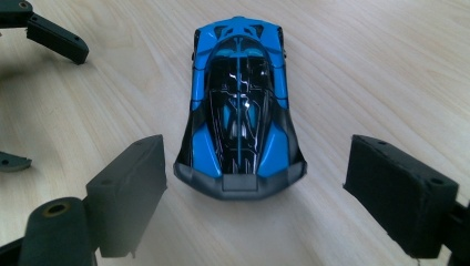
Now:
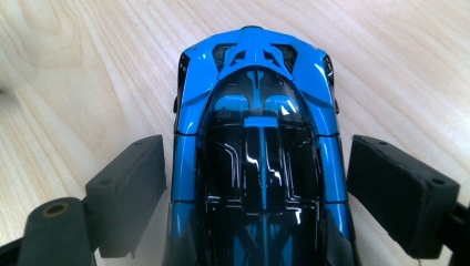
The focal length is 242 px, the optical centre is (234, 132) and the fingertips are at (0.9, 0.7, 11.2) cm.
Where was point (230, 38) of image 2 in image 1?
[224, 23]
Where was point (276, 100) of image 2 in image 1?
[249, 50]
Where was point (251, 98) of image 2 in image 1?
[235, 50]
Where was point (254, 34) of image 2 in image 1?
[239, 20]
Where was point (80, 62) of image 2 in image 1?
[131, 44]
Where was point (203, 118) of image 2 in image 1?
[208, 61]
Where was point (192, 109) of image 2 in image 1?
[202, 57]
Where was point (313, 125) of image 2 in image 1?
[269, 61]
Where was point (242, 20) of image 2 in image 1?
[232, 15]
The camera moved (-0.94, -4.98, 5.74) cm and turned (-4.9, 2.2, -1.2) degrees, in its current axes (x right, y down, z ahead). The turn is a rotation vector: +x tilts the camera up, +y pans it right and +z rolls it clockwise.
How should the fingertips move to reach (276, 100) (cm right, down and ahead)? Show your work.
In image 1: (249, 50)
Lens distortion: small
With the camera's turn undone = (249, 50) rotated by (4.9, -2.2, 1.2) degrees = (242, 27)
Shift in y = 27 − 100 = -73 px
Pixels from centre = 27 − 132 = -105 px
Depth = (focal length × move down − pixels from centre × move ahead) ÷ shift = (242 × (-4.98) − (-105) × 5.74) ÷ (-73) = (-1205.16 − (-602.7)) ÷ (-73) = -602.46 ÷ (-73) = 8.3 cm
Right of the camera = (x − centre x) × depth ÷ focal length = (276 − 234) × 8.3 ÷ 242 = 1.4 cm
Down from the camera = (y − centre y) × depth ÷ focal length = (100 − 132) × 8.3 ÷ 242 = -1.1 cm
From the fingertips = (right, down, depth) − fingertips = (1.4, -1.1, 8.3) − (0.9, 0.7, 11.2) = (0.5, -1.8, -2.9) cm
Would closing now pinch that exact spot? no
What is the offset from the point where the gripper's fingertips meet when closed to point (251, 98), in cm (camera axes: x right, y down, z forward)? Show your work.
In image 1: (235, 50)
Lens distortion: small
With the camera's turn undone = (235, 50) rotated by (4.9, -2.2, 1.2) degrees = (228, 26)
Shift in y = 26 − 98 = -72 px
Pixels from centre = 26 − 132 = -106 px
Depth = (focal length × move down − pixels from centre × move ahead) ÷ shift = (242 × (-4.98) − (-106) × 5.74) ÷ (-72) = (-1205.16 − (-608.44)) ÷ (-72) = -596.72 ÷ (-72) = 8.3 cm
Right of the camera = (x − centre x) × depth ÷ focal length = (251 − 234) × 8.3 ÷ 242 = 0.6 cm
Down from the camera = (y − centre y) × depth ÷ focal length = (98 − 132) × 8.3 ÷ 242 = -1.2 cm
From the fingertips = (right, down, depth) − fingertips = (0.6, -1.2, 8.3) − (0.9, 0.7, 11.2) = (-0.3, -1.9, -2.9) cm
Would closing now pinch that exact spot? no
